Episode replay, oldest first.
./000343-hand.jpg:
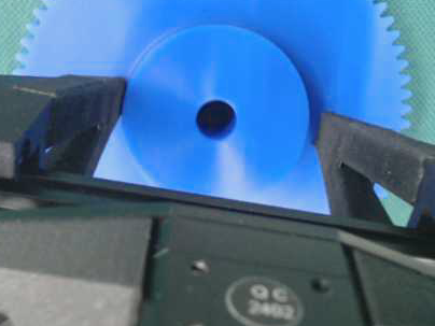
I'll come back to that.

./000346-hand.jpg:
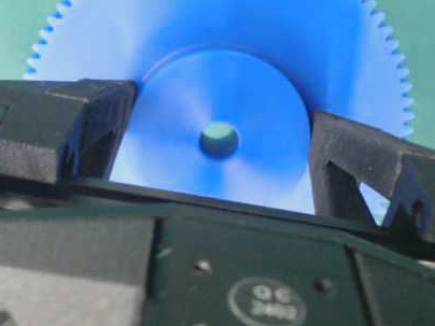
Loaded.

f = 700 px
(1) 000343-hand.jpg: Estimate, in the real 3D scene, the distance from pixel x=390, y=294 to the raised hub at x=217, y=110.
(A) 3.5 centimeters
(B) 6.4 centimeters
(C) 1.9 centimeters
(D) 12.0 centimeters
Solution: (D)
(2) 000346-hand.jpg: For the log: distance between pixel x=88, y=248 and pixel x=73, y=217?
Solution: 0.8 centimeters
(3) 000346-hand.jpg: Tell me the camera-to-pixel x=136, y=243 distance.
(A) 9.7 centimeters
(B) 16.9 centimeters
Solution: (A)
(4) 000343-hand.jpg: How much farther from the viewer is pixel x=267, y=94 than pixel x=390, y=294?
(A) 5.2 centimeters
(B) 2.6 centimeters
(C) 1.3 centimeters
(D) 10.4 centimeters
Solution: (D)
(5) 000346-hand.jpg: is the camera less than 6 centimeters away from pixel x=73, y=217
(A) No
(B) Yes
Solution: (A)
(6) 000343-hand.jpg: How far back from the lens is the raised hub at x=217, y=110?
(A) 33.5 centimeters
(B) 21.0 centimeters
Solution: (B)
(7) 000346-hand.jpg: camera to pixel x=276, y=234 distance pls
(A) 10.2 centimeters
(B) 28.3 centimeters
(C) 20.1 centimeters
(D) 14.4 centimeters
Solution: (A)
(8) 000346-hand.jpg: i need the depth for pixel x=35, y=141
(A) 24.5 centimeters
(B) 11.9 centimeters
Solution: (B)
